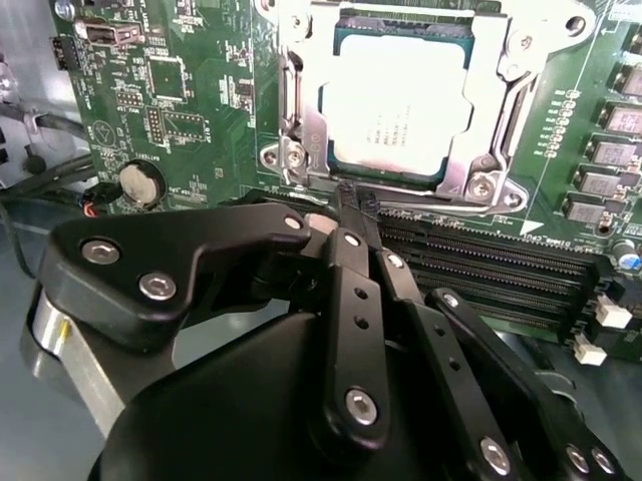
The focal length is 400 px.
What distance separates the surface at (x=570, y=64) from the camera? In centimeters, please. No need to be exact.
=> 12
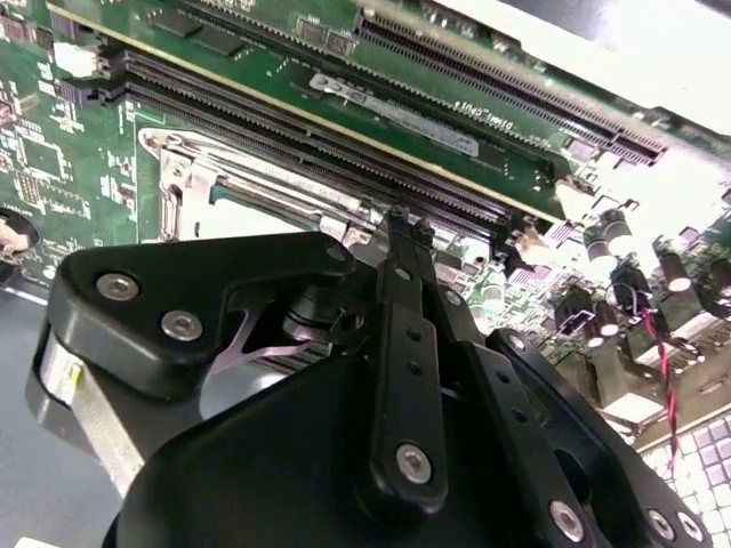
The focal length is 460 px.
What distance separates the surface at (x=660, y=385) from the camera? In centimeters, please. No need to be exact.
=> 17
